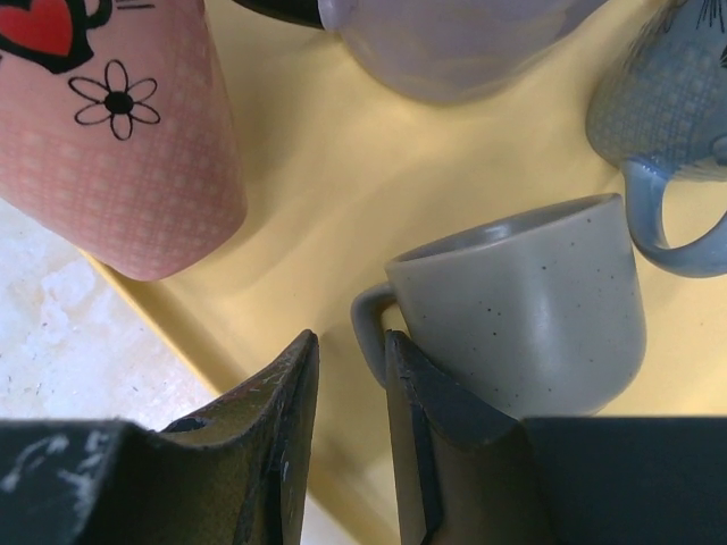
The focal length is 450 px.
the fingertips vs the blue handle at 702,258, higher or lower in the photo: lower
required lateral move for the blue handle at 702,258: right
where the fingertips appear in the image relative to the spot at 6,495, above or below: above
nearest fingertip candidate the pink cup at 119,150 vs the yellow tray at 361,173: yellow tray
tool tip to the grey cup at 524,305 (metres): 0.065
